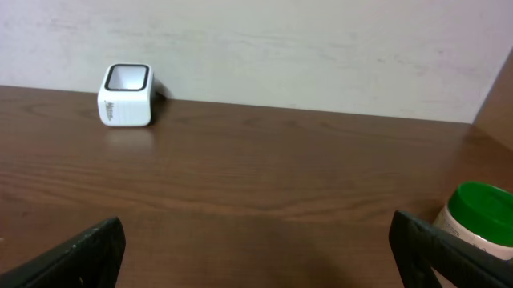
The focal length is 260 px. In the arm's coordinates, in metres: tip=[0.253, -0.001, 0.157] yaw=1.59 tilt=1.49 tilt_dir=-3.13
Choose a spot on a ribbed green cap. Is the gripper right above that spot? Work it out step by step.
Ribbed green cap: at (479, 205)
Going straight down, the gripper lands: below the picture
Error right in the picture ≈ 0.226 m
Error up in the picture ≈ 0.127 m
Picture right, in the arm's axes = (cos(yaw), sin(yaw)) = (cos(1.59), sin(1.59)) = (-0.019, 1.000)
Picture up, in the arm's axes = (-sin(yaw), cos(yaw)) = (-1.000, -0.019)
Move = error right × picture right + error up × picture up = 0.226 × (-0.019, 1.000) + 0.127 × (-1.000, -0.019) = (-0.131, 0.224) m
New position = tip + move = (0.253, -0.001) + (-0.131, 0.224) = (0.122, 0.223) m
Distance to move = √((-0.131)² + 0.224²) = 0.259 m
Lined up (within 0.02 m)? 0.259 ≥ 0.02, so no
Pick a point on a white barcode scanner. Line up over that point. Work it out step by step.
White barcode scanner: at (127, 90)
Going straight down, the gripper lands: below the picture
Error right in the picture ≈ -0.223 m
Error up in the picture ≈ 0.377 m
Picture right, in the arm's axes = (cos(yaw), sin(yaw)) = (cos(1.59), sin(1.59)) = (-0.019, 1.000)
Picture up, in the arm's axes = (-sin(yaw), cos(yaw)) = (-1.000, -0.019)
Move = error right × picture right + error up × picture up = -0.223 × (-0.019, 1.000) + 0.377 × (-1.000, -0.019) = (-0.373, -0.230) m
New position = tip + move = (0.253, -0.001) + (-0.373, -0.230) = (-0.120, -0.231) m
Distance to move = √((-0.373)² + (-0.230)²) = 0.438 m
Lined up to begin with (within 0.02 m)? 0.438 ≥ 0.02, so no
